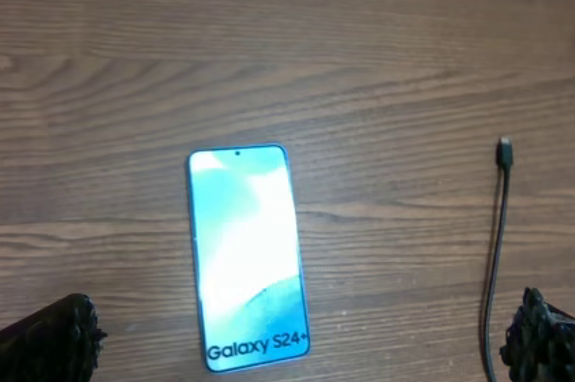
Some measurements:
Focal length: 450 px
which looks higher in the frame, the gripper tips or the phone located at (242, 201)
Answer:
the phone located at (242, 201)
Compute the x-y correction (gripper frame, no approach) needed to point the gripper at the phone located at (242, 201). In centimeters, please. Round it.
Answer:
left by 5; down by 10
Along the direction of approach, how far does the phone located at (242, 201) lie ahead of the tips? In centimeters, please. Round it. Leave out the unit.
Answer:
21
